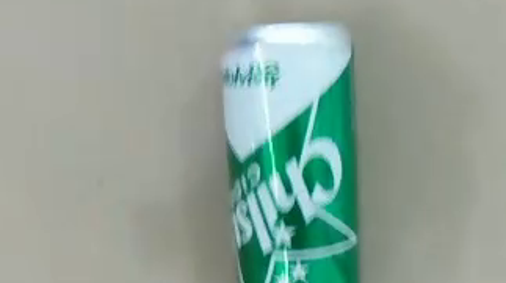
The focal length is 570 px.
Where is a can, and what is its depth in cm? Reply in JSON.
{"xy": [289, 71], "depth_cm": 19.3}
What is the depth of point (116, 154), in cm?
24.6
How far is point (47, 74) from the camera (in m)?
0.24
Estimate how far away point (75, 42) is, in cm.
23.4
